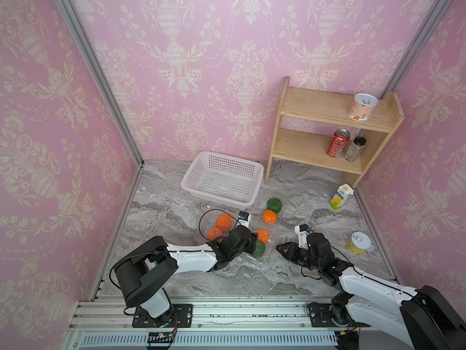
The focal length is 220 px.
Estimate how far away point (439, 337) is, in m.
0.407
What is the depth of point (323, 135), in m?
1.048
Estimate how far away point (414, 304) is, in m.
0.437
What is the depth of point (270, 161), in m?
0.993
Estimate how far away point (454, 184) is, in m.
0.673
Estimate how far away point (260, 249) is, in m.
0.844
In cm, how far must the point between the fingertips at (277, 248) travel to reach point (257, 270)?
11.9
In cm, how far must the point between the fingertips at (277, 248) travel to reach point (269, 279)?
12.3
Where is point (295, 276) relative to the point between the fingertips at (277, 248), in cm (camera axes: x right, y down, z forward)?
6.3, 10.2, -2.9
